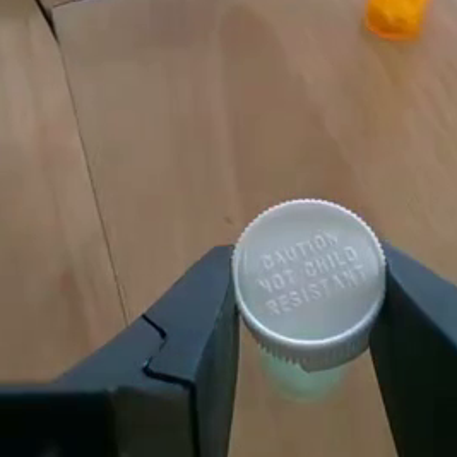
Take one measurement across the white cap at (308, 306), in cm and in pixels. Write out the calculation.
Actual size ~ 2.8 cm
Edge pixels: (308, 201), (308, 370)
Size in pixels = 370 - 201 = 169 px
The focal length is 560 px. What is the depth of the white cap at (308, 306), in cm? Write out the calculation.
Distance = focal length * actual size / size in pixels = 560 * 2.8 / 169 = 9.3 cm
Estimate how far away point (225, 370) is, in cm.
8.3
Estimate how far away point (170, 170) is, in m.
0.183
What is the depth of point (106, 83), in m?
0.205
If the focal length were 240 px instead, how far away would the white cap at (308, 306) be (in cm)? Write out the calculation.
Distance = focal length * actual size / size in pixels = 240 * 2.8 / 169 = 4.0 cm
